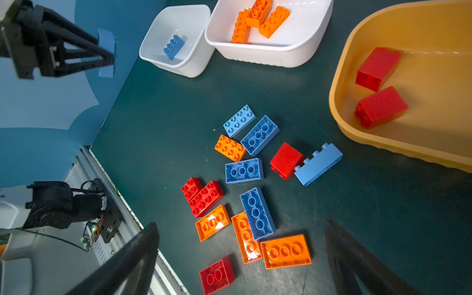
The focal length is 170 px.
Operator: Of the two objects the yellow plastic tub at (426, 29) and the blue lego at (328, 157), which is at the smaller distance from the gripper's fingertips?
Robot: The blue lego.
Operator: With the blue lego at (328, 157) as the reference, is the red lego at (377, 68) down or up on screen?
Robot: Up.
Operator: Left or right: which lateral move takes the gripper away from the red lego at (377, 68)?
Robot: Left.
